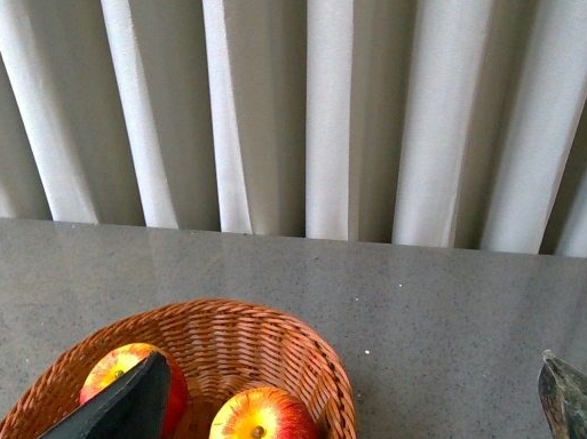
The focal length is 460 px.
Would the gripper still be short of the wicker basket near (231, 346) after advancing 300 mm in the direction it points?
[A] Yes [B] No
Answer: [B] No
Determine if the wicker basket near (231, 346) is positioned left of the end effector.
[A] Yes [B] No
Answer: [A] Yes
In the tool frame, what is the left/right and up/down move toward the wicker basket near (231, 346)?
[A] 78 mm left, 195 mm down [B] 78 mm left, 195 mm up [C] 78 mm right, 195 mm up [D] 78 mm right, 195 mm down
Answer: [A] 78 mm left, 195 mm down
